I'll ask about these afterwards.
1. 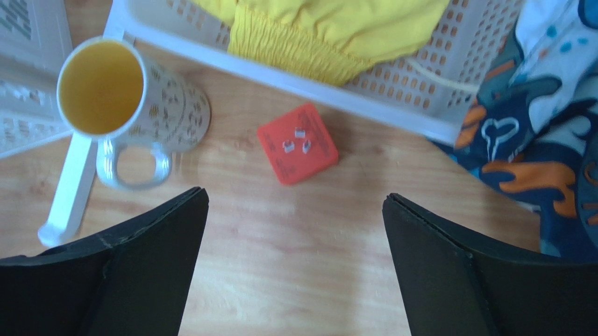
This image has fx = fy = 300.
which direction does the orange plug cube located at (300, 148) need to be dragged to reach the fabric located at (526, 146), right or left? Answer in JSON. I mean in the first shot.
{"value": "right"}

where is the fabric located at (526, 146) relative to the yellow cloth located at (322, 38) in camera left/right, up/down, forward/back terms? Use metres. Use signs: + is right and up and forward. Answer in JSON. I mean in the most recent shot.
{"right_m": 0.155, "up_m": -0.097, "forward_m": -0.033}

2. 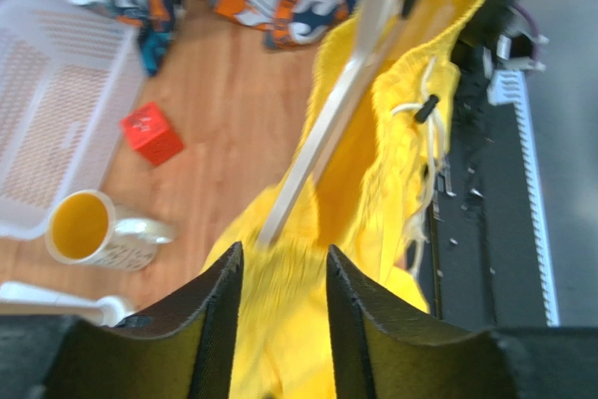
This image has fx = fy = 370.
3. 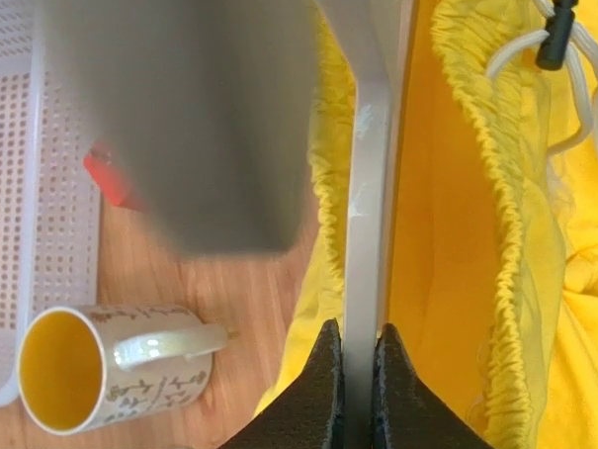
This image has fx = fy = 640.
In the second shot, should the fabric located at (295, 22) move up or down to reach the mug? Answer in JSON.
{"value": "down"}

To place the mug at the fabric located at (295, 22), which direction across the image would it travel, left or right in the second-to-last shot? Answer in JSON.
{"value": "right"}

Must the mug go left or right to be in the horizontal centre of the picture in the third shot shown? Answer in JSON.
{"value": "right"}

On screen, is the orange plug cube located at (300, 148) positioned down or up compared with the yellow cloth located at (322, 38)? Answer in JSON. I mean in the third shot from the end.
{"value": "down"}

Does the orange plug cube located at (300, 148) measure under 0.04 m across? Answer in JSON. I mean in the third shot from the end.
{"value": false}

